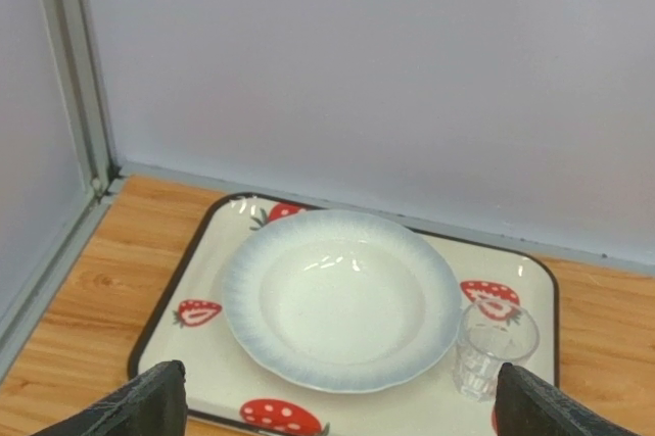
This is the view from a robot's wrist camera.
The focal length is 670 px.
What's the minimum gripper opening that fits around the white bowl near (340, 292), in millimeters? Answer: 208 millimeters
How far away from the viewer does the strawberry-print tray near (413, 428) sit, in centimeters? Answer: 54.3 centimeters
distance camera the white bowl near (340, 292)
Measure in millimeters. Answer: 612 millimeters
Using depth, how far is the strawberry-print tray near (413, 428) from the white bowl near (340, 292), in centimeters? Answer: 14.5 centimeters
